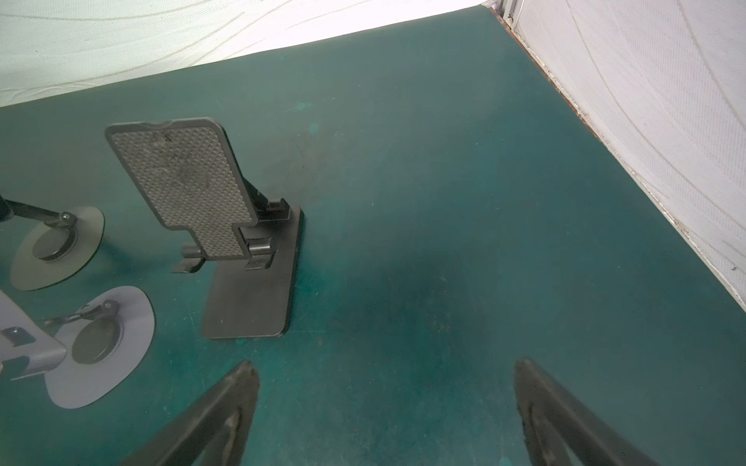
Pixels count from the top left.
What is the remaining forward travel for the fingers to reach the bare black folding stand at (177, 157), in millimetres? 96
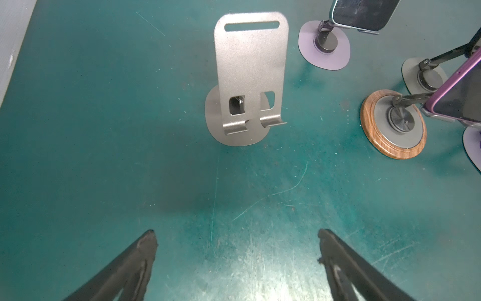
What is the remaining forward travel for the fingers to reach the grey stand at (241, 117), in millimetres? 87
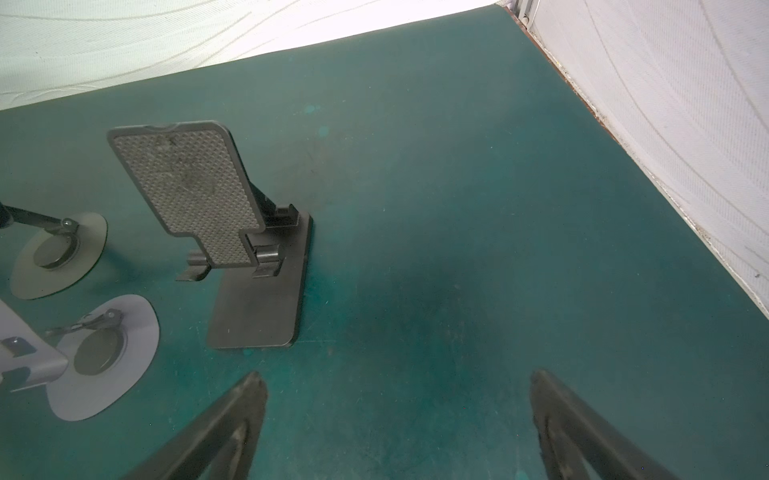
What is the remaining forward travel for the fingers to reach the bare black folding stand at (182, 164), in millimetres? 96
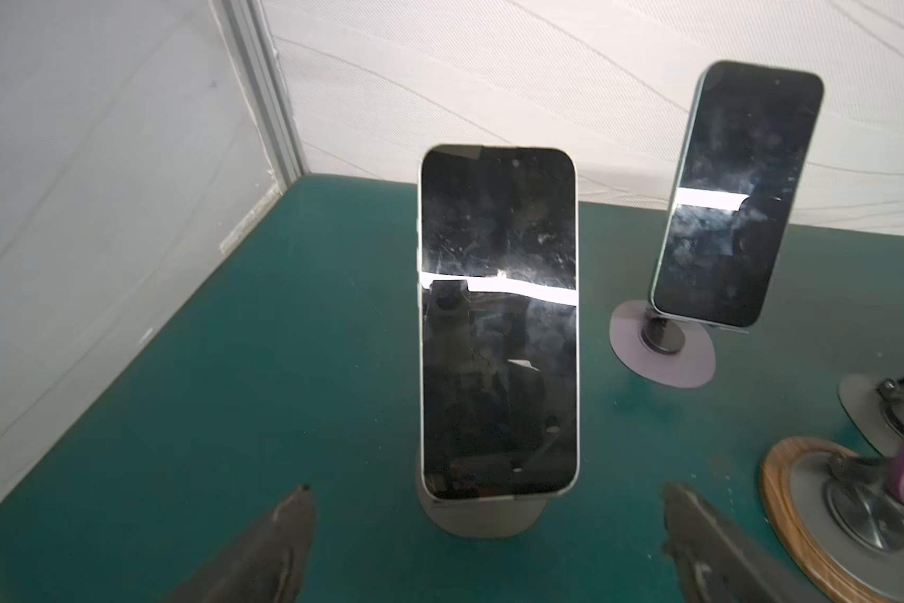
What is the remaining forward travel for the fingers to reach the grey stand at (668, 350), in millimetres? 172
